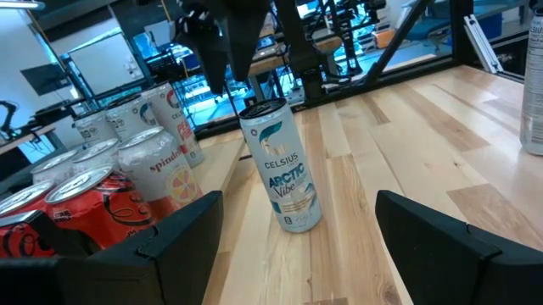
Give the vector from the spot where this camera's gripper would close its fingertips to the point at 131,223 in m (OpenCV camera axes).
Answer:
(-0.129, 0.038, 0.117)

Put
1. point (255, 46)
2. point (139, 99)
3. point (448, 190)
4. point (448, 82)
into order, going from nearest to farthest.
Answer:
point (255, 46) → point (448, 190) → point (139, 99) → point (448, 82)

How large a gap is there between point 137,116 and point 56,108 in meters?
2.462

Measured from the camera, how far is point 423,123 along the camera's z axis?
46.2 centimetres

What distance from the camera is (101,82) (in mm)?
3411

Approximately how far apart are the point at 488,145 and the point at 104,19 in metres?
4.004

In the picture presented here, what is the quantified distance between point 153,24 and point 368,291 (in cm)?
367.2

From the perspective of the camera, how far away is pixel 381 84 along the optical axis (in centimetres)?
66.9

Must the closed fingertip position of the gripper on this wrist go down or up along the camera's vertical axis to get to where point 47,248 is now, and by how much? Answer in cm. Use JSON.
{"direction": "down", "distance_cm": 4.2}

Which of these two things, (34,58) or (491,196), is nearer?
(491,196)

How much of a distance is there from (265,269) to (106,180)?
183 millimetres

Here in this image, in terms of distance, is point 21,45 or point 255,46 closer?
point 255,46

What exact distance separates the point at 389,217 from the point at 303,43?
2.021 feet

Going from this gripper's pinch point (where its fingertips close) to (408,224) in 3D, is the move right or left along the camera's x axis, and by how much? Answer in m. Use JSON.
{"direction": "right", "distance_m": 0.032}

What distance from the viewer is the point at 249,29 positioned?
0.805 ft

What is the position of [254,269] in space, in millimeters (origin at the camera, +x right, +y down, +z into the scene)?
(-22, 128, 305)

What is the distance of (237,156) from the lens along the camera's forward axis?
49.5 centimetres

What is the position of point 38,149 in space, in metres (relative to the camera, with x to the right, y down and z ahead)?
(-1.956, -0.047, 2.260)

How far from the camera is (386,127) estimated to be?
49.3cm

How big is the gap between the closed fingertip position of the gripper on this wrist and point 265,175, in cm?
18.4

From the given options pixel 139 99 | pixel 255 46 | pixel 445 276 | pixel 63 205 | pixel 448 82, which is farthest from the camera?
pixel 448 82

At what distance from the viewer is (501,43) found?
2.014ft

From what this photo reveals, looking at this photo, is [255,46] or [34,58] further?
[34,58]

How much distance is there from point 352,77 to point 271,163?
553 millimetres

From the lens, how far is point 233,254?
336 mm

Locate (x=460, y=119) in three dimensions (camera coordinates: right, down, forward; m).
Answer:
(0.300, -0.058, 0.438)

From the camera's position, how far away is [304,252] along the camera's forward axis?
0.305 m
